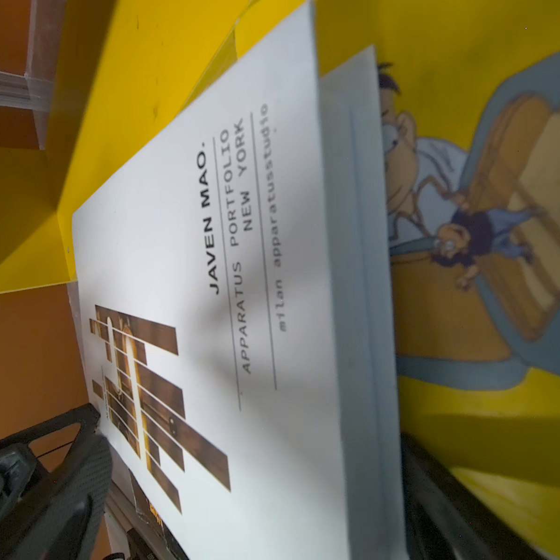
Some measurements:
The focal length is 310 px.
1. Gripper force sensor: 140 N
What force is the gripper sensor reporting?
The gripper force sensor reports 140 N.
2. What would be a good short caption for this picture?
White portfolio booklet against a yellow cartoon background
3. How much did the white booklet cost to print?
I can't tell the printing cost from the photo.
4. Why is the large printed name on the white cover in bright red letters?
The name on the white cover is actually printed in black, not red.
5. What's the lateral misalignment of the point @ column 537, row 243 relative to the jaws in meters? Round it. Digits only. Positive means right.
0.06
